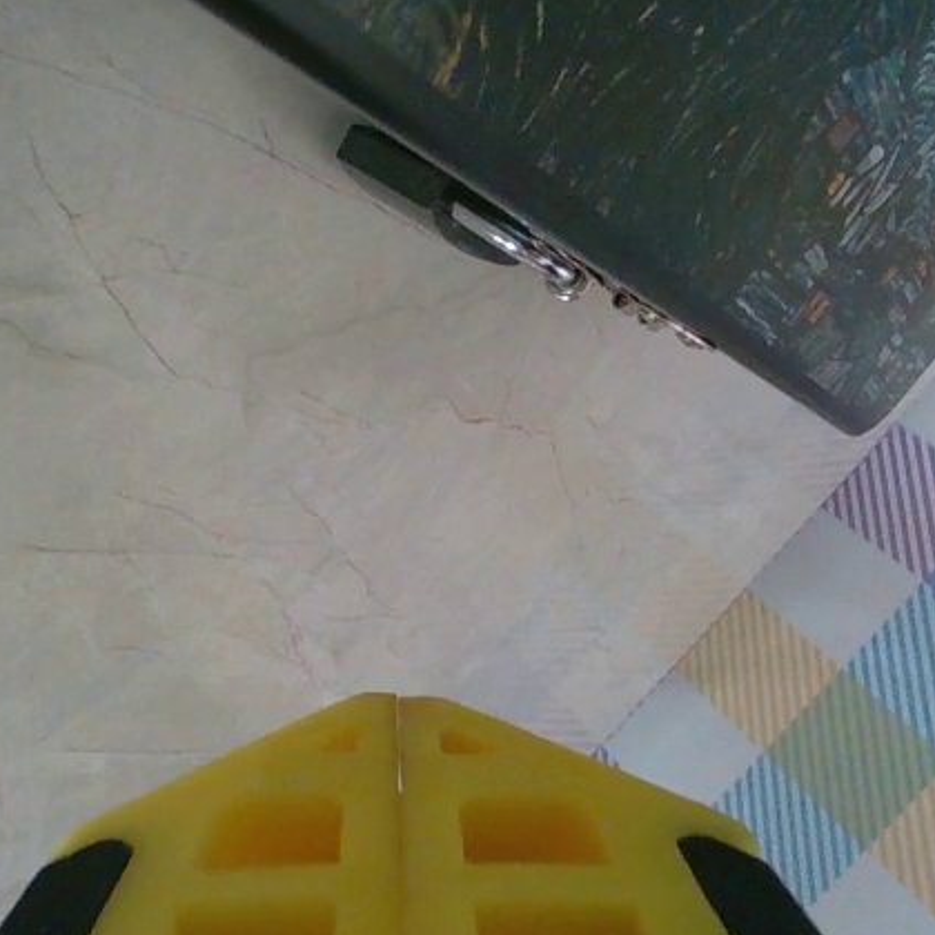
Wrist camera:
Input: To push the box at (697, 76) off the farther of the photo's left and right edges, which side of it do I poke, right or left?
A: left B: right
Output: B
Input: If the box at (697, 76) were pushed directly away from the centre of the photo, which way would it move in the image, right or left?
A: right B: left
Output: A
